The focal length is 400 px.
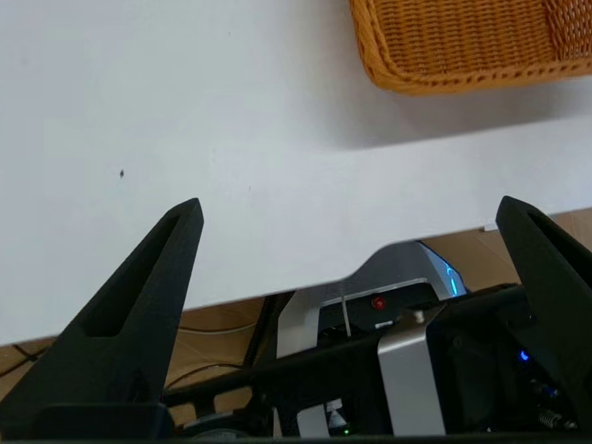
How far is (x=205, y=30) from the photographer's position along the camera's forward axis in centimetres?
37.7

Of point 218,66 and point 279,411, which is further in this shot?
point 218,66

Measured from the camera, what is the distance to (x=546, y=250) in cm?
9.3

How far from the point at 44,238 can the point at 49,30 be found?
0.178 m

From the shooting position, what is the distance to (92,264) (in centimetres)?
34.1

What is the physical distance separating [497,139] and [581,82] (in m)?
0.141

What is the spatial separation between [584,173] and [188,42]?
0.443 metres

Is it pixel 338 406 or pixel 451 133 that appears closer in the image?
pixel 338 406

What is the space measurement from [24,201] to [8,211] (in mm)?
14

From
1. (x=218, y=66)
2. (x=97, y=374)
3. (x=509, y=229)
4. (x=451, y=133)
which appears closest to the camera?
(x=97, y=374)

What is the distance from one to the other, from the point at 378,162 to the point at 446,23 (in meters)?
0.174

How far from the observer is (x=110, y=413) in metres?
0.060

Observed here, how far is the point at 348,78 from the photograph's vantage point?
393mm

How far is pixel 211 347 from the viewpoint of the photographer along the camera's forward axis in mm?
870

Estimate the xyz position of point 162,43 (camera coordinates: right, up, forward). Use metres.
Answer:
(-0.120, 0.161, 0.370)

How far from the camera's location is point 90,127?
1.157ft

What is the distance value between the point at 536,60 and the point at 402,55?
156 millimetres

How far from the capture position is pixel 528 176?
0.413 meters

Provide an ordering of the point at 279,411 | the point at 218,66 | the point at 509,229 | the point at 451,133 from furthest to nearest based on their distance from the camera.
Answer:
the point at 451,133 → the point at 218,66 → the point at 279,411 → the point at 509,229

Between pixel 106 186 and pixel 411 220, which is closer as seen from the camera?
pixel 106 186

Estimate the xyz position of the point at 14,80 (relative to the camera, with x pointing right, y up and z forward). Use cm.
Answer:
(-23.3, 11.7, 34.8)

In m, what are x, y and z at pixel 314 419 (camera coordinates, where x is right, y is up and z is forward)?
(0.017, -0.176, 0.351)

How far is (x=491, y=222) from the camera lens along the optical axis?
1.313 ft
